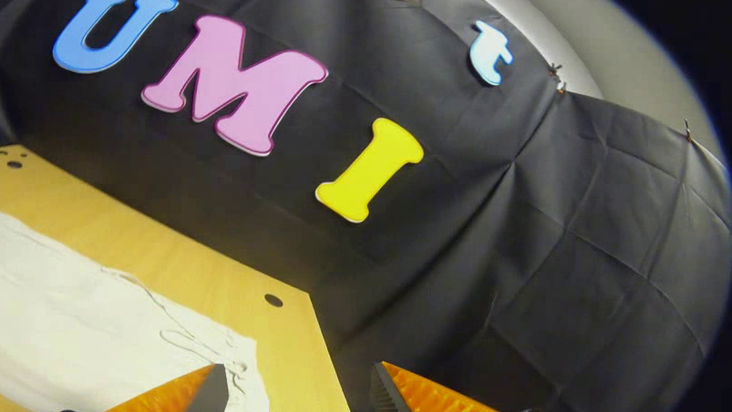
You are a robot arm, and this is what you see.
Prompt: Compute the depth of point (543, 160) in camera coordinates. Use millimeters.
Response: ~788 mm

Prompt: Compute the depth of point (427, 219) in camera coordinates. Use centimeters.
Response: ~85.3 cm

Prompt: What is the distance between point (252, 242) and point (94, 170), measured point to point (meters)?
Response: ~0.516 m

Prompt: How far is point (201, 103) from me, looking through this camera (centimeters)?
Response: ~55.7 cm

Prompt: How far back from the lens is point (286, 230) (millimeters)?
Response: ~754 mm

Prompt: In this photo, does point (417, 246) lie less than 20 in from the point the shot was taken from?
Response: No

